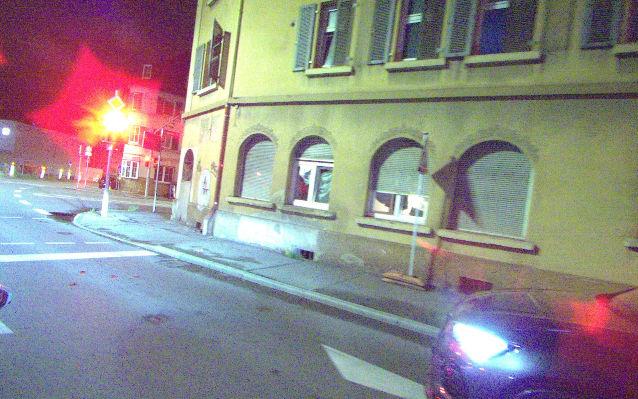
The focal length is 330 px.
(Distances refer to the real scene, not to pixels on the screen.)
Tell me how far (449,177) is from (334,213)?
269cm

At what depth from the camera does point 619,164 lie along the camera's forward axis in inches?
217

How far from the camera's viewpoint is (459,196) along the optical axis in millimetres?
6848

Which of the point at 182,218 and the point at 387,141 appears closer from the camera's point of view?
the point at 387,141

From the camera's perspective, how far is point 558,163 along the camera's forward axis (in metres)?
5.91

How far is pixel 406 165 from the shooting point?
24.3ft

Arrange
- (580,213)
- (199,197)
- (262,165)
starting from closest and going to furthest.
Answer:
(580,213) → (262,165) → (199,197)

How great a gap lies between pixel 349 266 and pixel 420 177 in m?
2.56

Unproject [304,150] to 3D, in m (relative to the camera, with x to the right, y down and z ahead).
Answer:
(-0.43, -1.46, 8.64)

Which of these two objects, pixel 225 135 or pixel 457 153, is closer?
pixel 457 153

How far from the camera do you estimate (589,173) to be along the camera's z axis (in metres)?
5.70

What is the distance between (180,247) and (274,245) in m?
2.29

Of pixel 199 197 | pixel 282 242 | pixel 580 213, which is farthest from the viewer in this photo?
pixel 199 197

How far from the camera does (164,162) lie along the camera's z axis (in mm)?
31917

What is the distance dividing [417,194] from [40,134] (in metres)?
78.2

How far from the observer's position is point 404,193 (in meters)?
7.38

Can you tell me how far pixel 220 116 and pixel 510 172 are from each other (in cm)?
814

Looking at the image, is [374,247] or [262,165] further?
[262,165]

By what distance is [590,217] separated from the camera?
568 cm

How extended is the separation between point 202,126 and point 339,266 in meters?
7.13

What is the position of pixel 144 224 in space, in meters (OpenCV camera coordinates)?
(-6.07, 0.53, 11.27)

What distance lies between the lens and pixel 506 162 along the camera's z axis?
650 centimetres

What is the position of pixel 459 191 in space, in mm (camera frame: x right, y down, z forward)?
(2906, -341, 6837)
